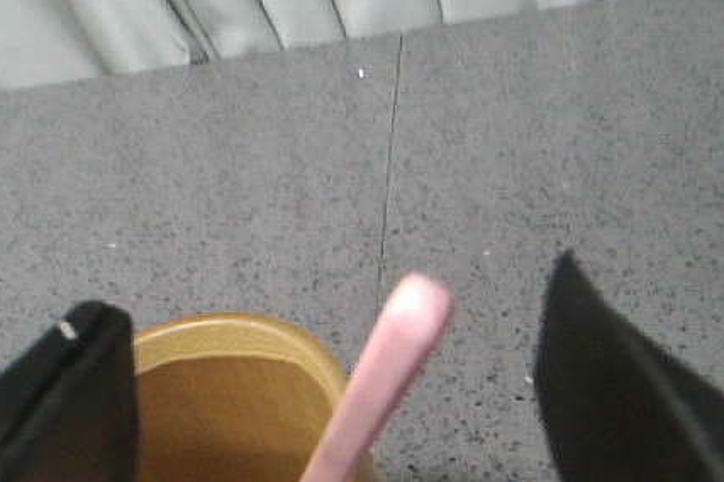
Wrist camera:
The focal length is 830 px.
Q1. In a depth map where nearer surfaces are rendered brighter, which of the pink chopstick at 414,316 or the cup at 238,387 would appear brighter?
A) the cup B) the pink chopstick
A1. B

Q2. Which way would a fan aimed from the pink chopstick at 414,316 at the cup at 238,387 push the air, right or left as seen by the camera?
A) right B) left
A2. B

Q3. Relative to the cup at 238,387, does the pink chopstick at 414,316 belong to the background or the foreground of the shot?
A) the foreground B) the background
A3. A

Q4. Suppose a caption reads 'the pink chopstick at 414,316 appears on the right side of the cup at 238,387'. Is the caption correct?
A) no B) yes
A4. B

